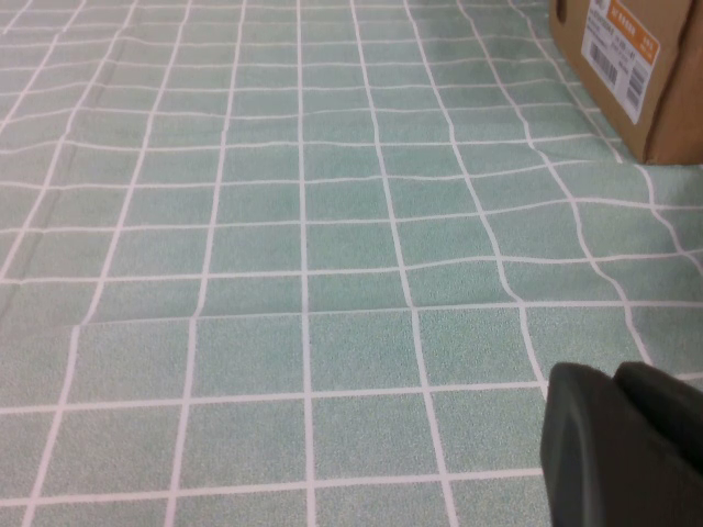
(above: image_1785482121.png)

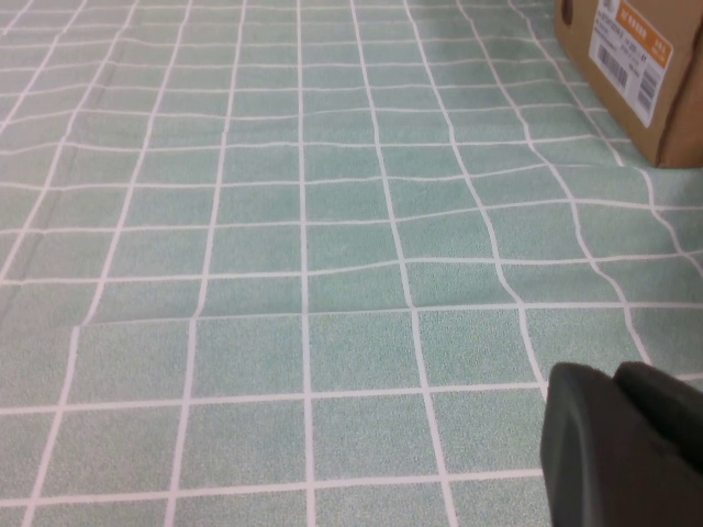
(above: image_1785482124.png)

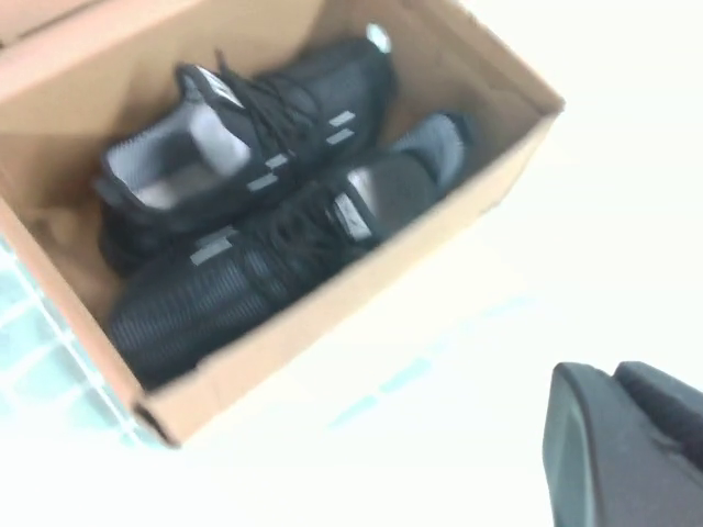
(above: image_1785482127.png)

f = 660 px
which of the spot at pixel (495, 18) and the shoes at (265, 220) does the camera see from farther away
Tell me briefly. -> The more distant is the spot at pixel (495, 18).
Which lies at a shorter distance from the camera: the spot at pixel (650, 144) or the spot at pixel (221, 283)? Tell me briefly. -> I'd say the spot at pixel (221, 283).
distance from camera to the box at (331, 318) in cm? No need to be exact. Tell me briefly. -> The box at (331, 318) sits about 42 cm away.
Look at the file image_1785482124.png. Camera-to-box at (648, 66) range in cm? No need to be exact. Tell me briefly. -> Close to 38 cm.
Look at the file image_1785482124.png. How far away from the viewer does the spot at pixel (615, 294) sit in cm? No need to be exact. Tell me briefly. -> 31 cm.
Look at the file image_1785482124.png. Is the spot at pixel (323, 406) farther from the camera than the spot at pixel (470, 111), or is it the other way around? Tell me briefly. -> It would be the spot at pixel (470, 111).
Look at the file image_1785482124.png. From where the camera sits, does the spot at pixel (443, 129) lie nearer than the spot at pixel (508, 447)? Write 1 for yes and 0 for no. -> 0
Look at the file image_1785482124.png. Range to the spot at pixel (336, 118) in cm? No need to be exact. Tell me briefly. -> Roughly 44 cm from the viewpoint.
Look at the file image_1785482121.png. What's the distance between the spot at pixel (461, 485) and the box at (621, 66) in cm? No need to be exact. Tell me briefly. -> About 30 cm, straight-line.
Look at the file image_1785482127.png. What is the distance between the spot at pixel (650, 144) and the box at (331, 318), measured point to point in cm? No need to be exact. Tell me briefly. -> Just about 30 cm.
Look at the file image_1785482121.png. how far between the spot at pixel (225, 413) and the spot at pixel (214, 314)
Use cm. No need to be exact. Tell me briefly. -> roughly 6 cm
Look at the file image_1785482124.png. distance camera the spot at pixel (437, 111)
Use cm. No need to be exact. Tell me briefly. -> I'd estimate 44 cm.
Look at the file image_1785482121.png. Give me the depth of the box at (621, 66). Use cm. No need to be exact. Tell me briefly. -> Approximately 42 cm.
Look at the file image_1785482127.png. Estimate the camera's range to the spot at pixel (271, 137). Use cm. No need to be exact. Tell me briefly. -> I'd estimate 43 cm.
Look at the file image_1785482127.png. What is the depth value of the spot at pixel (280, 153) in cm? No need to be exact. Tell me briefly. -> Its depth is about 44 cm.
